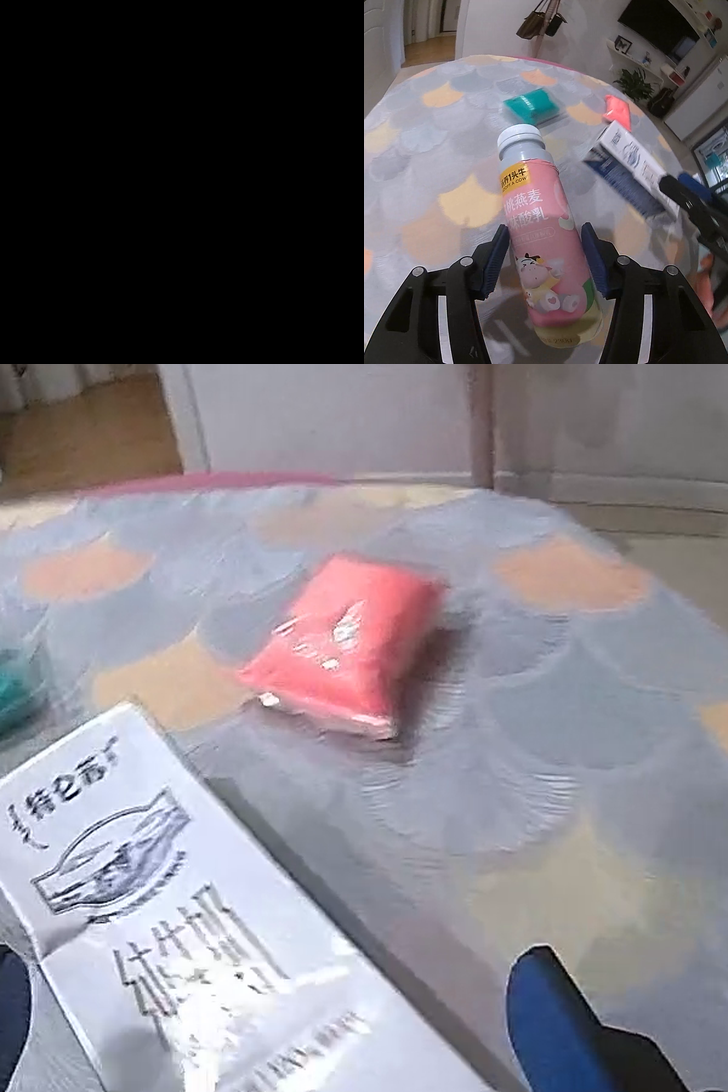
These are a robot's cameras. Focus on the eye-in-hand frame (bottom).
Hey, how wide's the coral-pink packet located at (x=351, y=649)? Measure in cm. No need to be exact. Format: JSON
Answer: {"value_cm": 4}
Length of the straight line joining the coral-pink packet located at (x=351, y=649) and the white milk carton located at (x=217, y=1006)? Measure in cm. No need to be exact. Format: JSON
Answer: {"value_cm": 12}
How far from the camera would you say the coral-pink packet located at (x=351, y=649) is? Measure in cm. No need to be exact. Format: JSON
Answer: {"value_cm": 22}
For the white milk carton located at (x=217, y=1006) and the round table located at (x=640, y=737), whose distance to the camera is larger? Format: JSON
Answer: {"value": "round table"}
